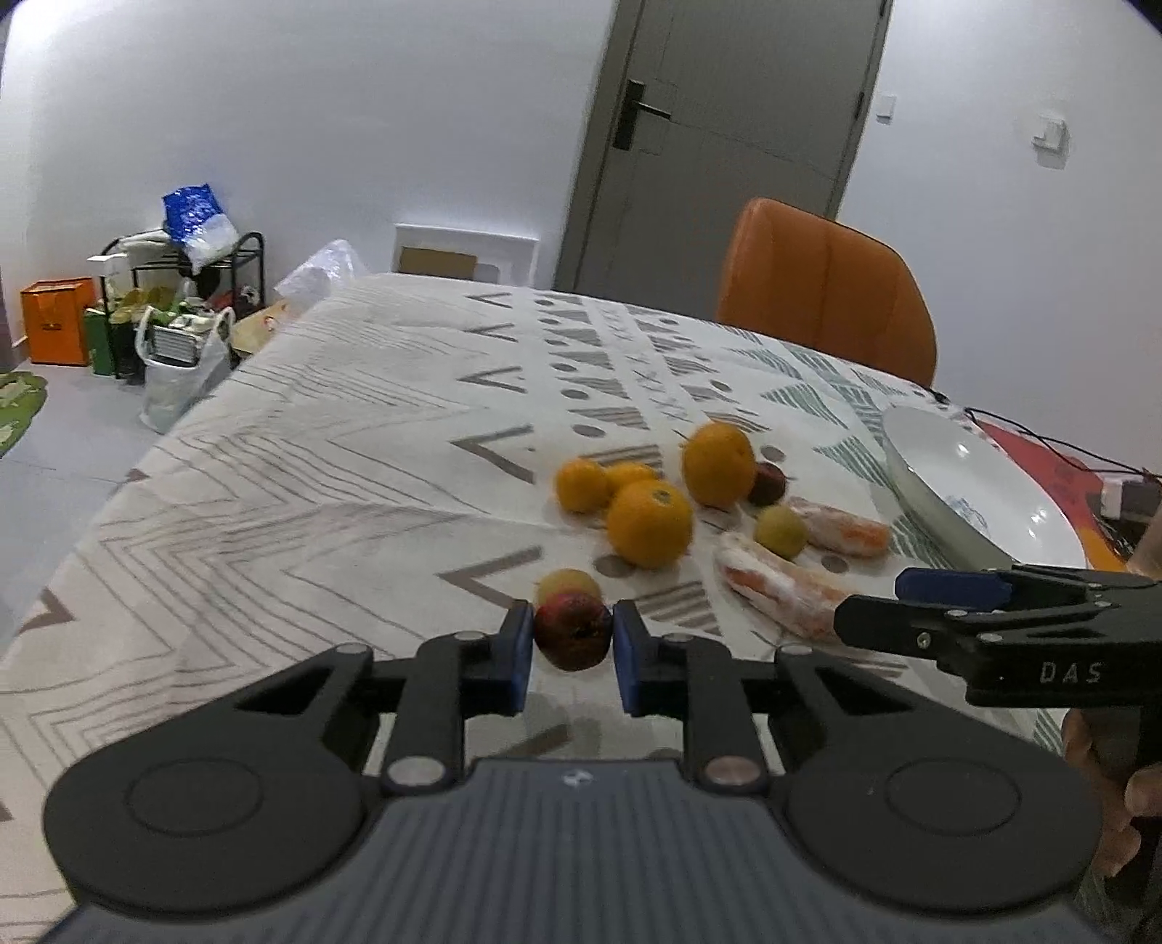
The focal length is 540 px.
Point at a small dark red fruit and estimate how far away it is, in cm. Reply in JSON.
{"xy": [574, 624], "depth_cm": 13.5}
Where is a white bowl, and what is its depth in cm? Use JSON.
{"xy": [978, 502], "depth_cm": 35.6}
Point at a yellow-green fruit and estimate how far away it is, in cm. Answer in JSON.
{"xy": [781, 529], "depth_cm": 24.8}
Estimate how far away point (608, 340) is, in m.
0.44
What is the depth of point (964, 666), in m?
0.12
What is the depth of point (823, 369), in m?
0.52
